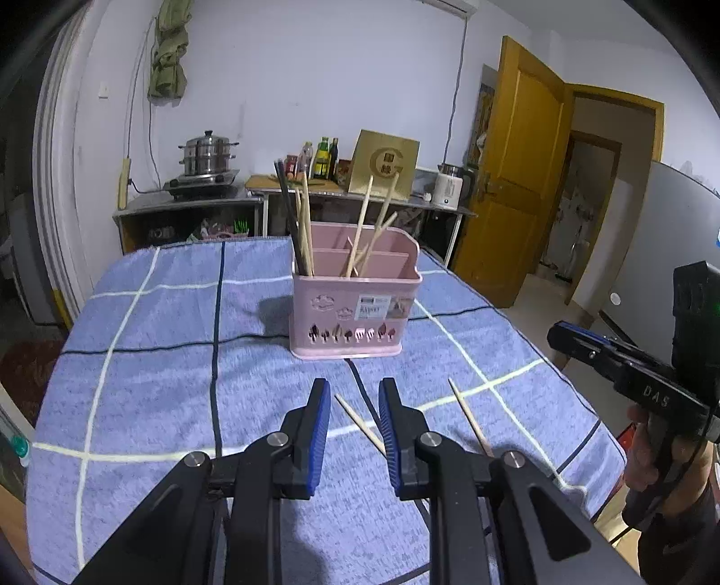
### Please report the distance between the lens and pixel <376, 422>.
around 270 mm

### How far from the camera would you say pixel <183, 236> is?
around 1126 mm

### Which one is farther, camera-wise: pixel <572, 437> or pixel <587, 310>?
pixel <587, 310>

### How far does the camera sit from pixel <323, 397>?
around 105 mm

